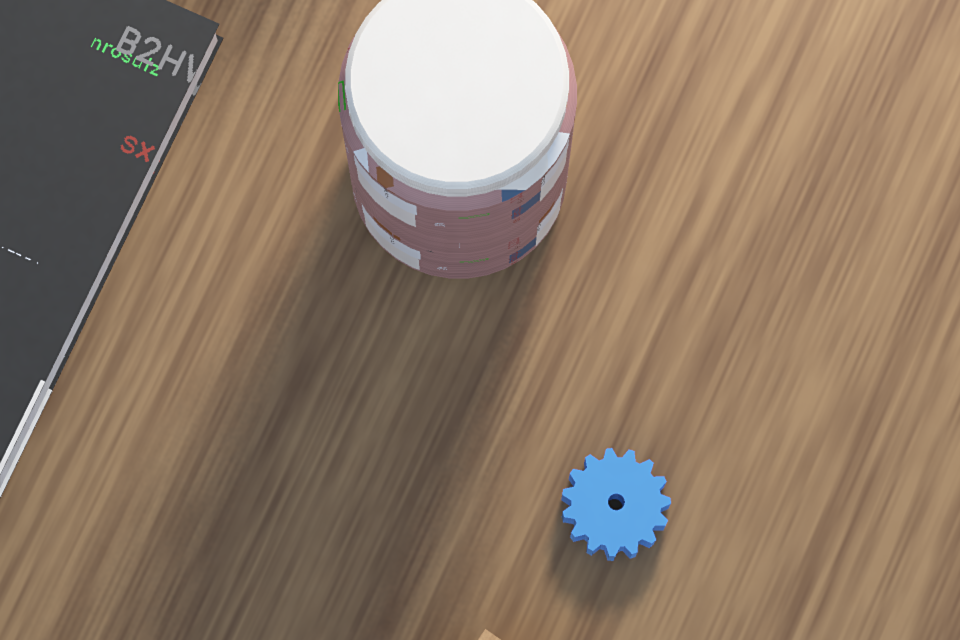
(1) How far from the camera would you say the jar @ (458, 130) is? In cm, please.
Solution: 101.9 cm
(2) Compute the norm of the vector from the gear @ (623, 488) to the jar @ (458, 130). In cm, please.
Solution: 17.3 cm
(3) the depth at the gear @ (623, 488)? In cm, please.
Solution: 112.4 cm
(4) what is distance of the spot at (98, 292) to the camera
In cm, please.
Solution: 115.2 cm
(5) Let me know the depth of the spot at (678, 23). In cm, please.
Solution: 117.3 cm
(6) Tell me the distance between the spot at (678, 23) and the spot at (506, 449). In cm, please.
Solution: 17.6 cm
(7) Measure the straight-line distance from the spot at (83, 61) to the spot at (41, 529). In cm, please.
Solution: 17.4 cm
